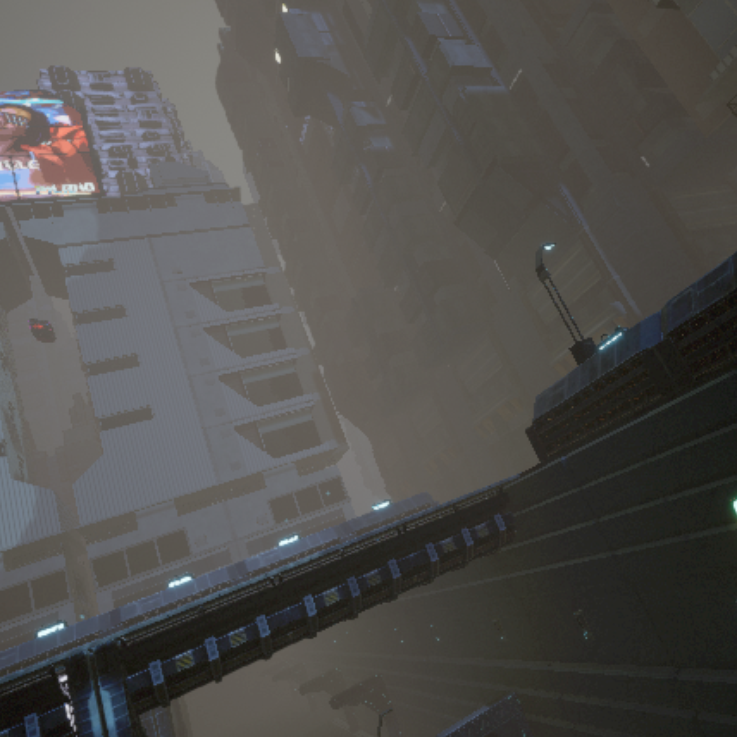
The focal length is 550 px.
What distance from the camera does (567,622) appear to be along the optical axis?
17.5 meters

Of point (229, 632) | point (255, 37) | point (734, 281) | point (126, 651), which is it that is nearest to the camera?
point (734, 281)

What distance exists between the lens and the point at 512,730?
20.5 metres

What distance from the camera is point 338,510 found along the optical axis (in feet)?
190

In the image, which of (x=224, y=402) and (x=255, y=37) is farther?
(x=255, y=37)

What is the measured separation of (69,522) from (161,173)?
4401 centimetres

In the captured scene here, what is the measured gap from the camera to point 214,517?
5435cm

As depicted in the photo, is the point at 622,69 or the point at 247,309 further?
the point at 247,309

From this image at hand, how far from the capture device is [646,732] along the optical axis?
592 inches

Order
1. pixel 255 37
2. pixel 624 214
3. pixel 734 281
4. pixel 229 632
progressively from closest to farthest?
pixel 734 281
pixel 229 632
pixel 624 214
pixel 255 37

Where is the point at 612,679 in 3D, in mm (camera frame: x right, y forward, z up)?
(7157, 15832, -9070)

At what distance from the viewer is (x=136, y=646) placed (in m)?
14.1

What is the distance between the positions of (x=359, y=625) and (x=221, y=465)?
23439 mm

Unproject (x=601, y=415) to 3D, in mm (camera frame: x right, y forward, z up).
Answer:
(6453, 14807, -1289)

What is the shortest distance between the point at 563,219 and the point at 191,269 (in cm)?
4595

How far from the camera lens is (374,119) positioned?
48.0m

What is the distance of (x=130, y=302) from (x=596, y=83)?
50.0 meters

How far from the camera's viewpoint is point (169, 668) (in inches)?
561

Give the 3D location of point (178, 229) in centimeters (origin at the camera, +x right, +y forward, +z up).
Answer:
(-2238, 6677, 1655)

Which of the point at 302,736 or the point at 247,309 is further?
the point at 247,309

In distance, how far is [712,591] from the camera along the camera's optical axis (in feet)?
40.3

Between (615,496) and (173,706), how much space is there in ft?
122

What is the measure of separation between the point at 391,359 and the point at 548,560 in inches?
1465
